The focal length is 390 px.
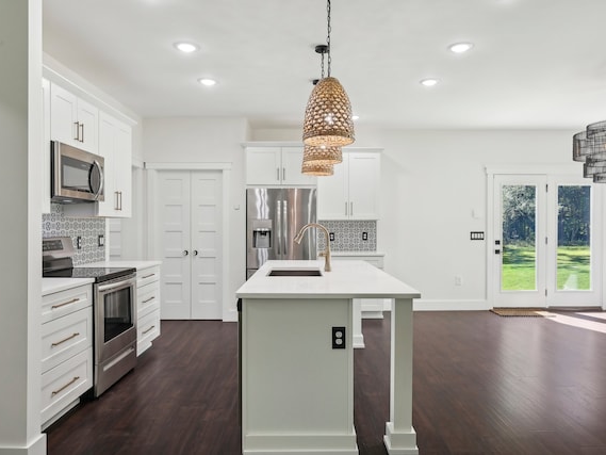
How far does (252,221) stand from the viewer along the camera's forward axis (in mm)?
5036

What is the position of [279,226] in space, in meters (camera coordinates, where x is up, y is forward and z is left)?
(0.01, 5.02, 0.30)

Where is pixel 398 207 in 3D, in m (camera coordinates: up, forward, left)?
(0.30, 5.71, -1.41)

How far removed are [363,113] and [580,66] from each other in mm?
2260

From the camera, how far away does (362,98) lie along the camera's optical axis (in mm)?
4359

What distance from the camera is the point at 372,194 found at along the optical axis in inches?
209

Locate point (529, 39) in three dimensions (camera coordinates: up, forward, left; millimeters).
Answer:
(1425, 2948, -1725)

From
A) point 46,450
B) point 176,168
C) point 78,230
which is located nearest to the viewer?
point 46,450

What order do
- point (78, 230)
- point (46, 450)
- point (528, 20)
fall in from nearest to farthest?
point (46, 450)
point (528, 20)
point (78, 230)

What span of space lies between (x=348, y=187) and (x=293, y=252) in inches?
46.4

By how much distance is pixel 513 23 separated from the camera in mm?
2720

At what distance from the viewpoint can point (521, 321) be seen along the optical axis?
16.5 feet

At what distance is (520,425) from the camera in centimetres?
240

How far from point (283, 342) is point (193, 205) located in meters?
3.52

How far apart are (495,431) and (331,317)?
50.1 inches

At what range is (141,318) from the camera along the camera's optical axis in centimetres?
356

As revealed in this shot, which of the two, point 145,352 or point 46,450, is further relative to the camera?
point 145,352

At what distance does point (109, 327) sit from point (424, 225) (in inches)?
171

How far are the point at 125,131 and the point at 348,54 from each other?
225 centimetres

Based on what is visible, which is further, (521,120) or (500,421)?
(521,120)

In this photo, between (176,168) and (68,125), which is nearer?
(68,125)

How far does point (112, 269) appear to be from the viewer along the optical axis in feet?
10.5

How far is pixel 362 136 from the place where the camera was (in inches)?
223
